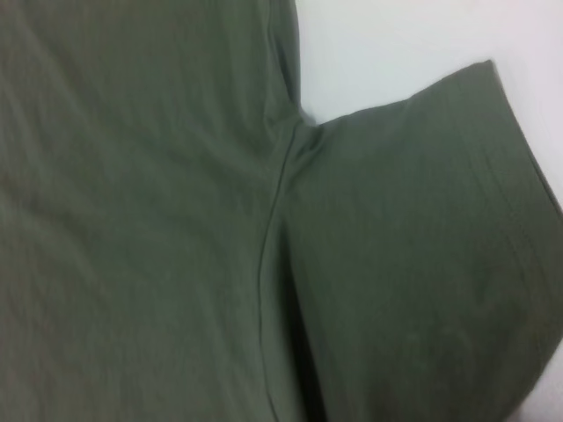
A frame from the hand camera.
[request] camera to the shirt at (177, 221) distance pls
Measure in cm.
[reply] Approx. 29.3 centimetres
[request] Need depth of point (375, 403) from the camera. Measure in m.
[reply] Approx. 0.216 metres
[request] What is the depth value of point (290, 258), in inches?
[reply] Approx. 9.6 inches
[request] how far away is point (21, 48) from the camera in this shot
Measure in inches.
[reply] Approx. 16.3 inches
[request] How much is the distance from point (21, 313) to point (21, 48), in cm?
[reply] Approx. 20.3 centimetres
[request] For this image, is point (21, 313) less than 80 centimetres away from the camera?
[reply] Yep
